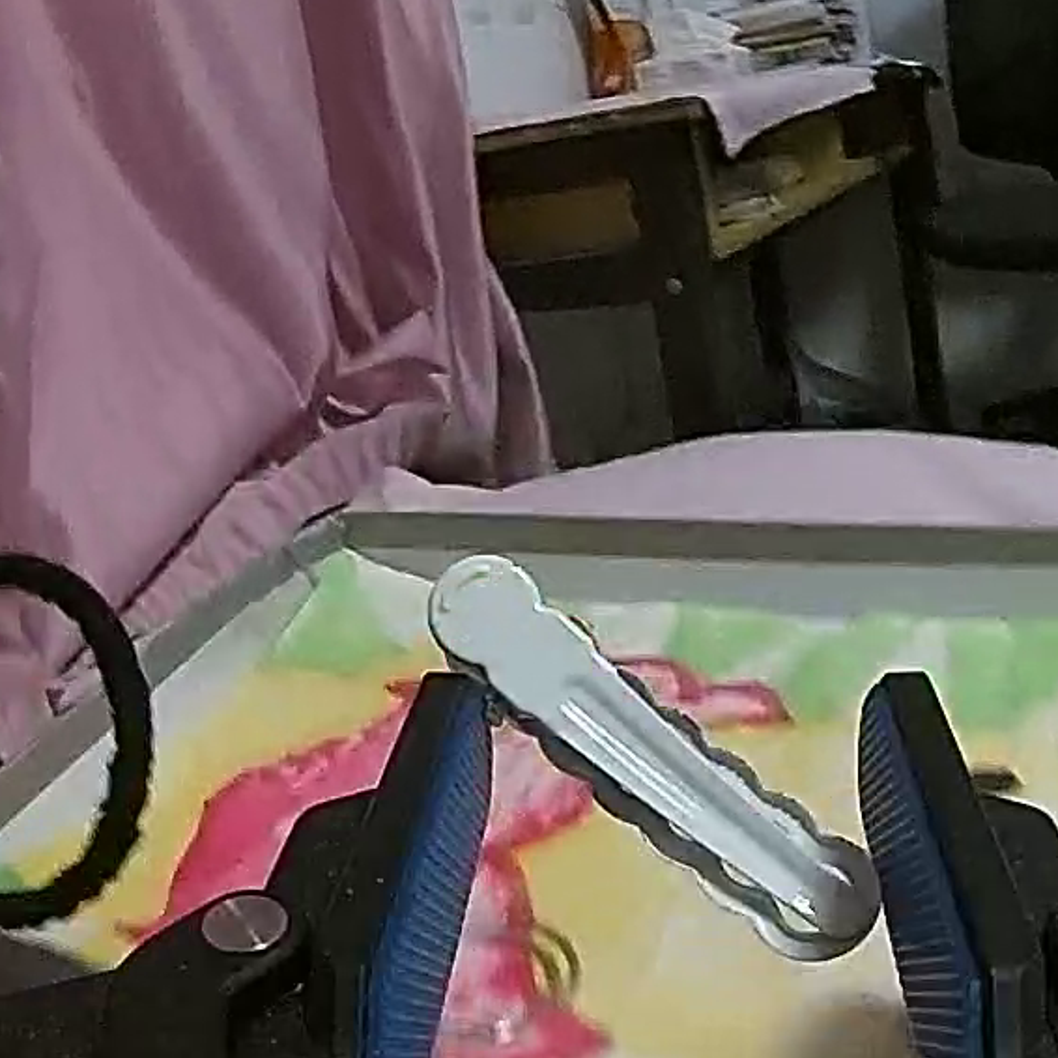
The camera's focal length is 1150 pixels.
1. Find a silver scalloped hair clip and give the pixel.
(655, 761)
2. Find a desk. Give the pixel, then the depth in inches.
(655, 200), 40.6 inches
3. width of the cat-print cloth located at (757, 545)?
not visible
